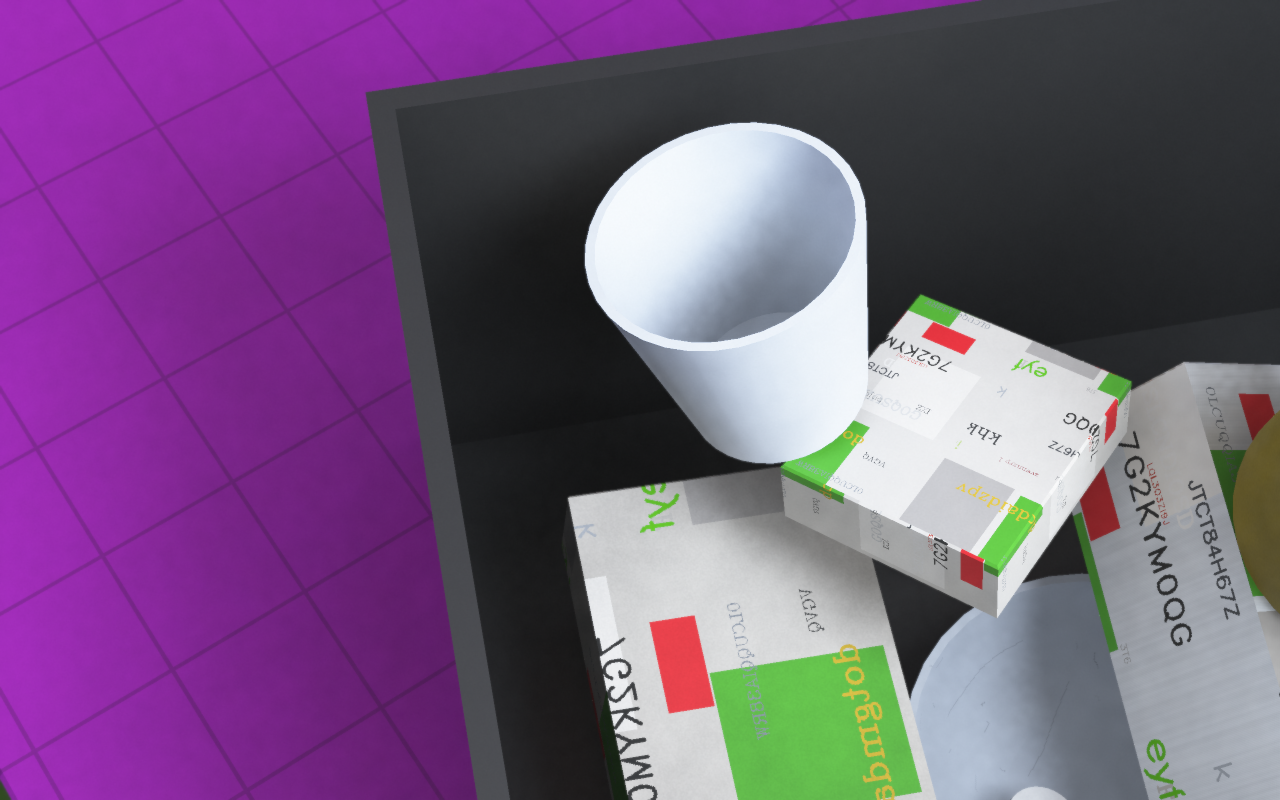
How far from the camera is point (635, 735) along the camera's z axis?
681 mm

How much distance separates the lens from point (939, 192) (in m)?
0.73

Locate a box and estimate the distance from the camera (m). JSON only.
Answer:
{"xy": [961, 454], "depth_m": 0.650}

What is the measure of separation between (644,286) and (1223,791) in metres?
0.24

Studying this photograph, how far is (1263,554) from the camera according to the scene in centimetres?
62.1

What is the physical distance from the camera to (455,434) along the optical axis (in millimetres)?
819

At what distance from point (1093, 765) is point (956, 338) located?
0.18 meters

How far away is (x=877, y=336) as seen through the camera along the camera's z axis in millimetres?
815

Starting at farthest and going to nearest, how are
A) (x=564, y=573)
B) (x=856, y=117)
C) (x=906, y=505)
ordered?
(x=564, y=573) → (x=856, y=117) → (x=906, y=505)

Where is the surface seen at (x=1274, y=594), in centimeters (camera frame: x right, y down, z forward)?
(19.1, 5.9, 62.9)

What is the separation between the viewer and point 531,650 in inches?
30.83

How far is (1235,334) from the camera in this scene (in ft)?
2.79

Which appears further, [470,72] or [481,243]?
[470,72]

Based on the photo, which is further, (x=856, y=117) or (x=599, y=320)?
(x=599, y=320)

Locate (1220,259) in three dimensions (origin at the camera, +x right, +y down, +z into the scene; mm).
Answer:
(226, -55, 814)

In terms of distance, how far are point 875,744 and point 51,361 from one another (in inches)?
14.88

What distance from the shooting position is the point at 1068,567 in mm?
800

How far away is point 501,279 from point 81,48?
0.30 metres
